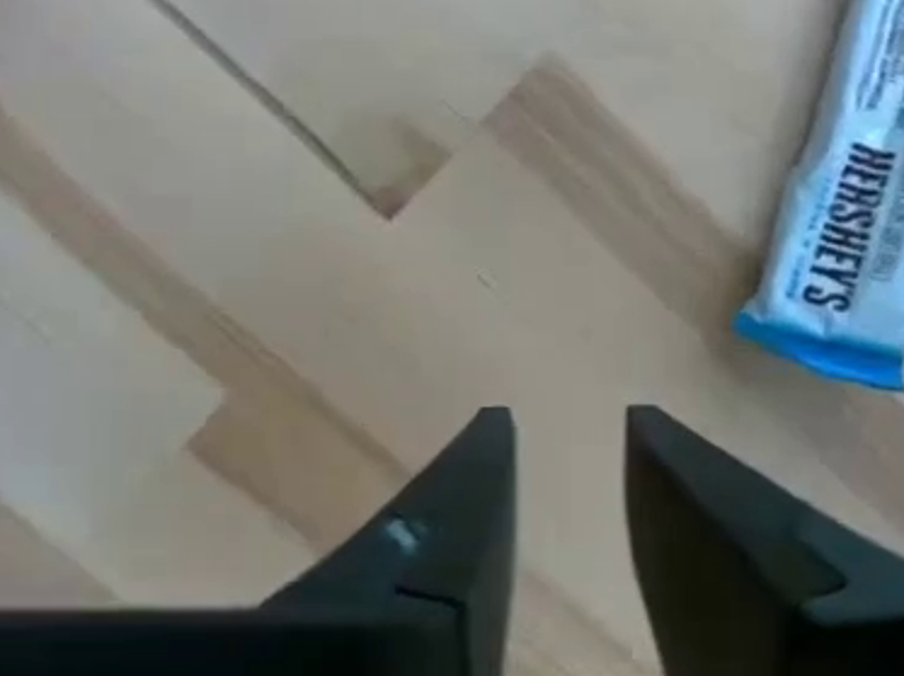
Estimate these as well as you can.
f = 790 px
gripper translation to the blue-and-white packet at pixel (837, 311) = Right by 49 millimeters, up by 6 millimeters and forward by 39 millimeters.
